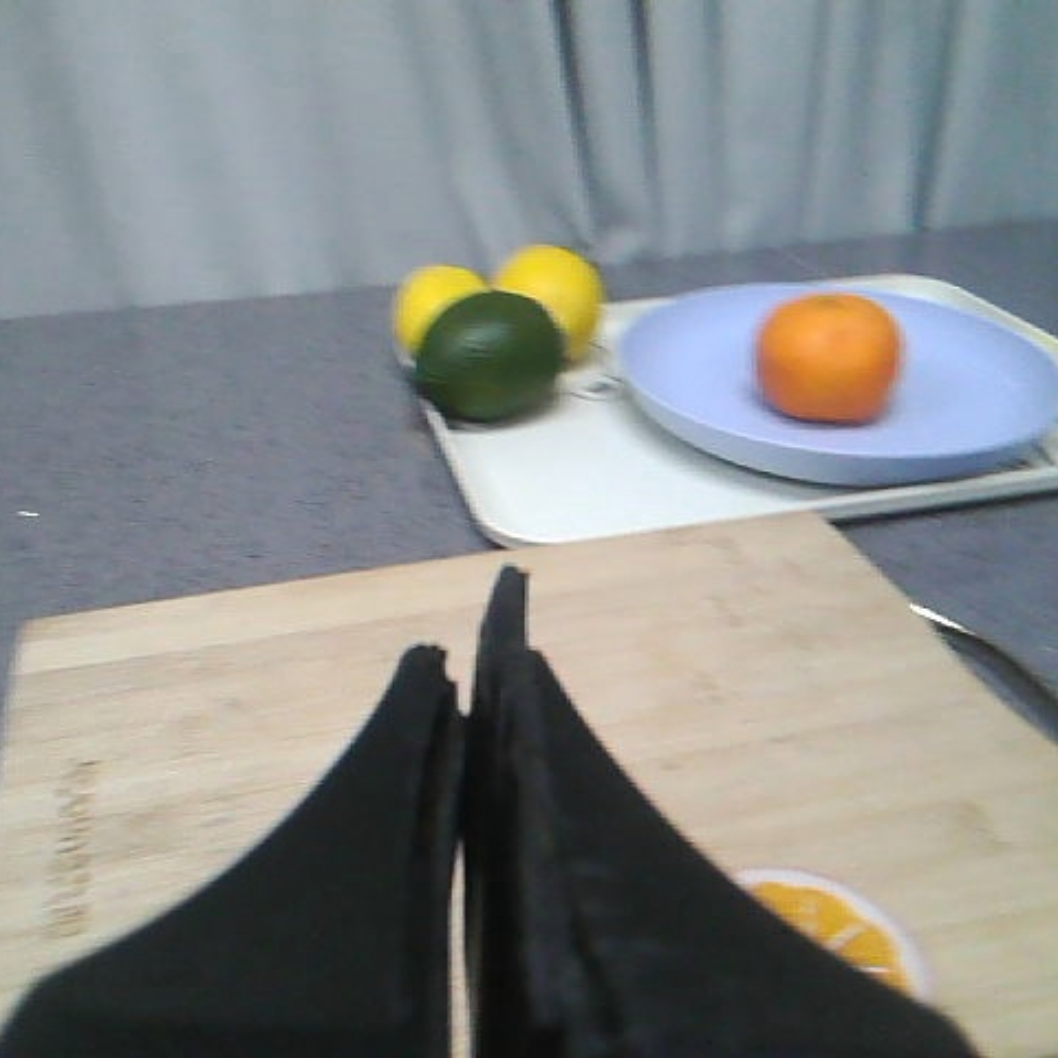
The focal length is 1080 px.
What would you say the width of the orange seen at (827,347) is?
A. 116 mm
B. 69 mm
B
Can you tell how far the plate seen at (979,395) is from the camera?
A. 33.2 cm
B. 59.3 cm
B
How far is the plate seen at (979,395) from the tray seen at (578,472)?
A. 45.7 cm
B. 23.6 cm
B
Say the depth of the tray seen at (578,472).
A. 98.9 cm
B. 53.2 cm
B
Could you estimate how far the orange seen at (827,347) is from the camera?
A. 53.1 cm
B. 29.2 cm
A
